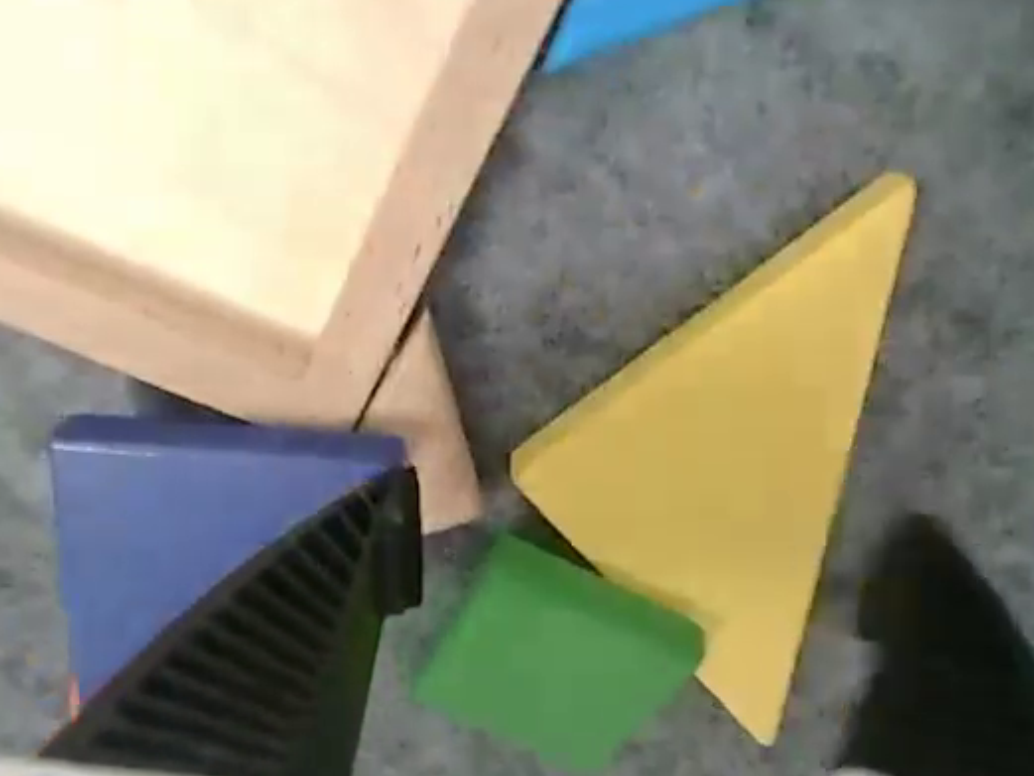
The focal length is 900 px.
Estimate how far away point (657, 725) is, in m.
0.160
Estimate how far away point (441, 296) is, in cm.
13.1
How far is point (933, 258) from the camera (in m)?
0.129
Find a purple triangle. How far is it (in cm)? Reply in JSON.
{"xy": [189, 518], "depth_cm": 12.4}
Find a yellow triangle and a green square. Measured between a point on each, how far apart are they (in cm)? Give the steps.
Yellow triangle: at (735, 445), depth ≈ 13.2 cm
Green square: at (556, 659), depth ≈ 14.1 cm
Offset across the image ≈ 4.3 cm
Depth offset = 14.1 − 13.2 = 0.9 cm
Distance = √(offset across the image² + depth offset²) = √(4.3² + 0.9²) = 4.4 cm
